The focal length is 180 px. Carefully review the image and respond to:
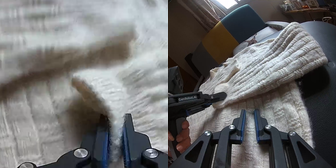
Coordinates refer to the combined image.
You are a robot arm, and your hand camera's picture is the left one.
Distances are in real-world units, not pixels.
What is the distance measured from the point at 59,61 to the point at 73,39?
0.025 metres

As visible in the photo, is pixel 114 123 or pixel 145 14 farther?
pixel 145 14

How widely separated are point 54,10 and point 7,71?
0.070 metres

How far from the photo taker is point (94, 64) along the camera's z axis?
0.146m

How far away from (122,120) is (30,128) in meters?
0.061

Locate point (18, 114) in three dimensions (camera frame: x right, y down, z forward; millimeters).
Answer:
(-46, 22, 115)

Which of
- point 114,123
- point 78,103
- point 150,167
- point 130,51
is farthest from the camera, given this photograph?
point 130,51

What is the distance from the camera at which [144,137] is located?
0.295 ft

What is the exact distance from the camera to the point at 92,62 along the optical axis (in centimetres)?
14.6

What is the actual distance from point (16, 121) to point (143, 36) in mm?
143

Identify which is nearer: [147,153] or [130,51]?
[147,153]

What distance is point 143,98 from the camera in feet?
0.460

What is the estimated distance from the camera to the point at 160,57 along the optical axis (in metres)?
0.158

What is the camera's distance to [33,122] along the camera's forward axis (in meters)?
0.117

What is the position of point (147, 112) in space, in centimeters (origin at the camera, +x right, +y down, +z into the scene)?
(5.1, 2.4, 13.7)

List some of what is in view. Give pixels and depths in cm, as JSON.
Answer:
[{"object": "cream knit sweater", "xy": [5, 157], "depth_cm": 10.3}]

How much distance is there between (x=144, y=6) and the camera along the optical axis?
18.8cm

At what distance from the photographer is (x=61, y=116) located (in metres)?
0.123
